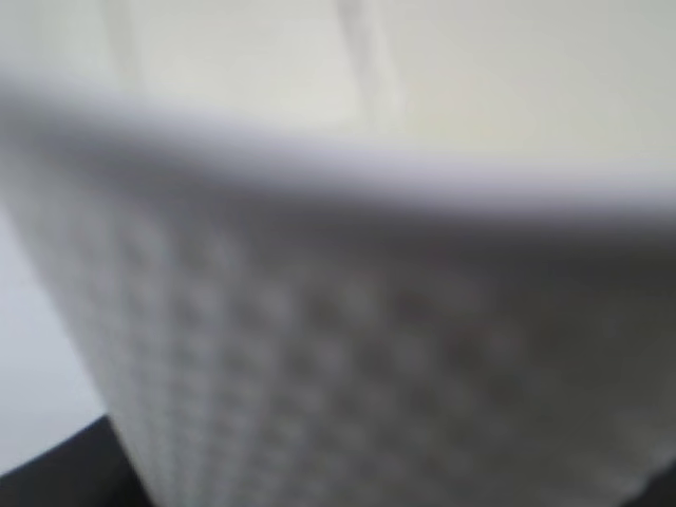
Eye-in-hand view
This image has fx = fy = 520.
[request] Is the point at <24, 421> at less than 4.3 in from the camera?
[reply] no
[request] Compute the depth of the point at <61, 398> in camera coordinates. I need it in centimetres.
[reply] 25.5 cm
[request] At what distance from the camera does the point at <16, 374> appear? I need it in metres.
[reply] 0.267 m
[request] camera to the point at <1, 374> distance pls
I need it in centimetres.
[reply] 26.6 cm
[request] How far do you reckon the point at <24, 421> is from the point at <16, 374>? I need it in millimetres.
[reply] 35 mm
